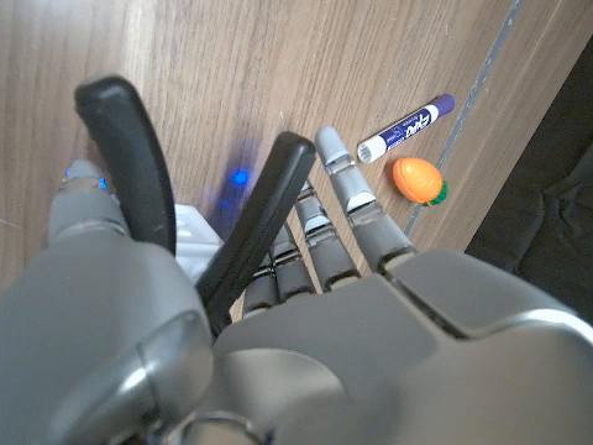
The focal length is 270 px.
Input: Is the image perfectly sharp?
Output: No, it's somewhat soft and grainy.
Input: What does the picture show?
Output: A grey robotic hand reaches over a wood-grain surface holding a few small objects.
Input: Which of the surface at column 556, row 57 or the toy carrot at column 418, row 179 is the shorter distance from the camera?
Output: the toy carrot at column 418, row 179
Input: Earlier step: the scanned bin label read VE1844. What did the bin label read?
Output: VE1844
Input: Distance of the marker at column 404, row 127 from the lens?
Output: roughly 0.271 metres
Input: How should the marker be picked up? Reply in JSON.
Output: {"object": "marker", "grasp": "pinch across the middle of the barrel", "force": "gentle but firm", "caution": "it may roll if nudged"}
